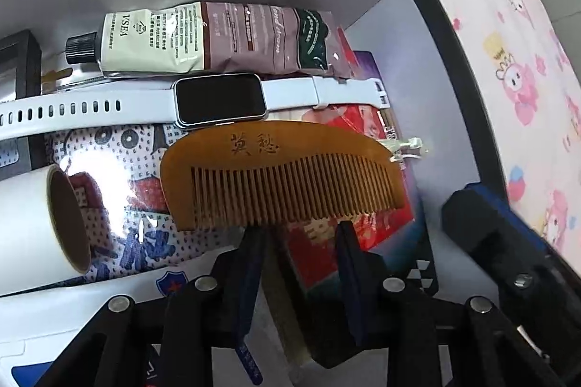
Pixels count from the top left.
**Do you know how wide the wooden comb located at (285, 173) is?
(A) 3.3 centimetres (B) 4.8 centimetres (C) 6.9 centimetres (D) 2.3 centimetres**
B

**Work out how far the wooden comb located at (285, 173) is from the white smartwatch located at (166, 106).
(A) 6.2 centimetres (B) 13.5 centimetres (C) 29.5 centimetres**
A

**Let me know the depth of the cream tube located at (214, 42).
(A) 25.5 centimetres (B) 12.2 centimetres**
B

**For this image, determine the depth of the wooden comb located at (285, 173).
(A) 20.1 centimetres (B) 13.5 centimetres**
B

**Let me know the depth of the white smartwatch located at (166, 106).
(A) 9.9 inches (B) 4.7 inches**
B

